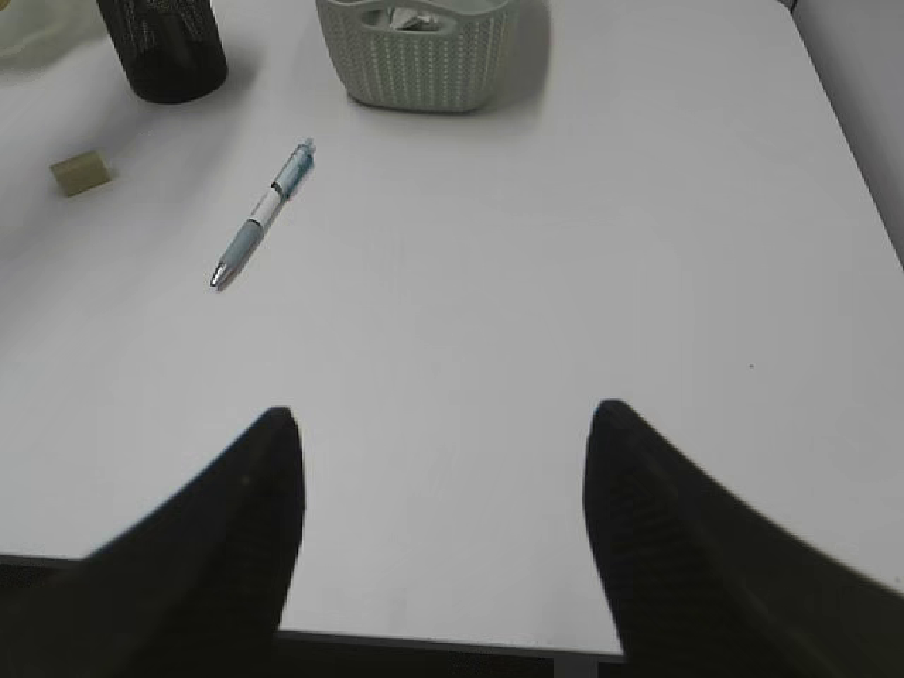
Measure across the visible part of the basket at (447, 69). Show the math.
Physical size ≈ 13.2 cm
Opposite edges: (331, 56), (509, 56)
Size in pixels = 509 - 331 = 178 px
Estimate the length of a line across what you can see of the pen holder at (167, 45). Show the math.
Physical size ≈ 7.5 cm
Opposite edges: (118, 56), (217, 32)
Size in pixels = √((217 - 118)² + (56 - 32)²) = 102 px
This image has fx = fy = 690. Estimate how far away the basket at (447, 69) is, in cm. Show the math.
Distance from the camera = focal length · physical size / size in pixels = 690 · 13.2 / 178 = 51.2 cm
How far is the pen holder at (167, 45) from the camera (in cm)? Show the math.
Distance from the camera = focal length · physical size / size in pixels = 690 · 7.5 / 102 = 50.7 cm
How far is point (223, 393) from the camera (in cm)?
38.5
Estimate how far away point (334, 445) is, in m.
0.36
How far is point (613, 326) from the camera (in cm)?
41.5
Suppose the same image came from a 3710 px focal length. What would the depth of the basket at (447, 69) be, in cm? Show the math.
Distance from the camera = focal length · physical size / size in pixels = 3710 · 13.2 / 178 = 275.1 cm
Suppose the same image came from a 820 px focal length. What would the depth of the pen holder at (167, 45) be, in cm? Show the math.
Distance from the camera = focal length · physical size / size in pixels = 820 · 7.5 / 102 = 60.3 cm
